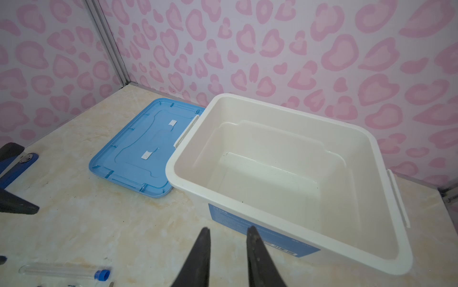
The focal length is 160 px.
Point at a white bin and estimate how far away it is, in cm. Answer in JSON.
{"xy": [277, 168], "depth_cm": 44.9}
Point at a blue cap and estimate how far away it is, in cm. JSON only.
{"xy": [102, 274], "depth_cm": 28.7}
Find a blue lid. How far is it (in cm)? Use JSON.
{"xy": [131, 162], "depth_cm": 44.8}
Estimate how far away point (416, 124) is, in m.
0.39
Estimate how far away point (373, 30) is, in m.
0.32
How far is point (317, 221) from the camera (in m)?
0.36
